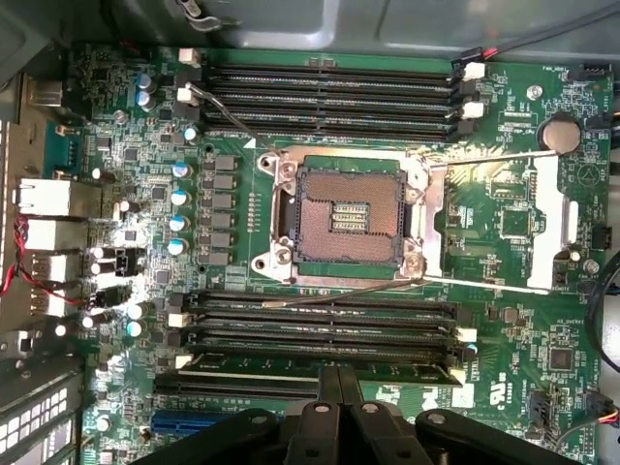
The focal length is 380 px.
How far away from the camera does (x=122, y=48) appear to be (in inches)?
8.35

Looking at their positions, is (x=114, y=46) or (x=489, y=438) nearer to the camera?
(x=489, y=438)

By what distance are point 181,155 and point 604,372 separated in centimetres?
26.3

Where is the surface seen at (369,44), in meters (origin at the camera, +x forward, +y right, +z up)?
(0.203, 0.032, 0.103)

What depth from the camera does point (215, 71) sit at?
20.6 cm

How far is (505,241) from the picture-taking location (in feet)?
0.688

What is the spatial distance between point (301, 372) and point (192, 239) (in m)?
0.092

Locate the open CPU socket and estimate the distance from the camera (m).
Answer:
[346, 211], 0.210 m

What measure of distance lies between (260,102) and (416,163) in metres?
0.092

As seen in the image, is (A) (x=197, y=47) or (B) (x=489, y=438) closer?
(B) (x=489, y=438)

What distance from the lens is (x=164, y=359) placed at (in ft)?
0.693

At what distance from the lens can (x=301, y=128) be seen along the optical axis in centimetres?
20.8

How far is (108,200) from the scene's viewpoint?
21.2cm

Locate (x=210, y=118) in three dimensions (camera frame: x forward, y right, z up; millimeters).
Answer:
(206, -53, 64)

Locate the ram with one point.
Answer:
(320, 365)

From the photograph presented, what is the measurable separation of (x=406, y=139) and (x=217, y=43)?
0.118 metres

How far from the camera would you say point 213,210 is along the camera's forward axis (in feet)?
0.689

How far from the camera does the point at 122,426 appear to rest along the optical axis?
211 mm

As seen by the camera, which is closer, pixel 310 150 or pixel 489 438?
pixel 489 438
